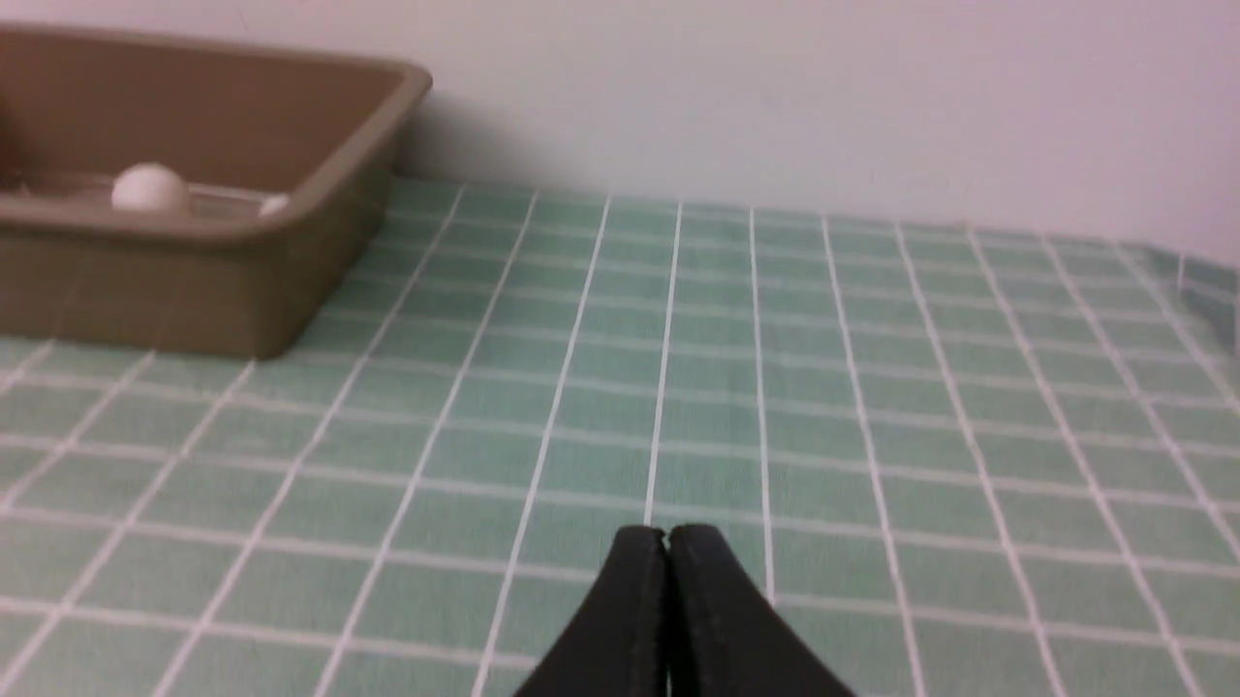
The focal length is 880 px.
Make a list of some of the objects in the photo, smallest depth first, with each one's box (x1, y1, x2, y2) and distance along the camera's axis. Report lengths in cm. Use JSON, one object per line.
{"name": "white round object", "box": [111, 163, 191, 215], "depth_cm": 48.5}
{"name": "brown bin", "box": [0, 26, 431, 358], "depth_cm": 54.3}

